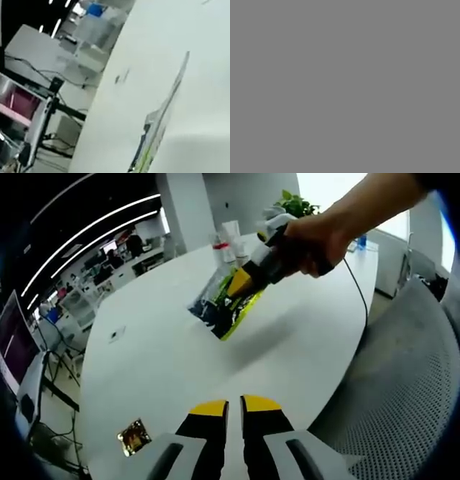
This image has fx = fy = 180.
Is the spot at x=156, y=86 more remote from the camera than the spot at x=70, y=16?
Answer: nope
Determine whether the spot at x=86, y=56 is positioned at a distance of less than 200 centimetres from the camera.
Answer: nope
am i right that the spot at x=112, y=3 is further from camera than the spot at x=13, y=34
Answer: nope
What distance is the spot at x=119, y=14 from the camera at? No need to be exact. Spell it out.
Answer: two hundred forty-one centimetres
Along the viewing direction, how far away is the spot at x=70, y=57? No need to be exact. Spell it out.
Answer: four hundred thirty-four centimetres
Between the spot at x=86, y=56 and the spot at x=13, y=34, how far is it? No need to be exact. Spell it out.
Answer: two hundred forty-six centimetres
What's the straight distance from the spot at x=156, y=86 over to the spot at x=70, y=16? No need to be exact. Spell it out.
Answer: five hundred fifty-one centimetres
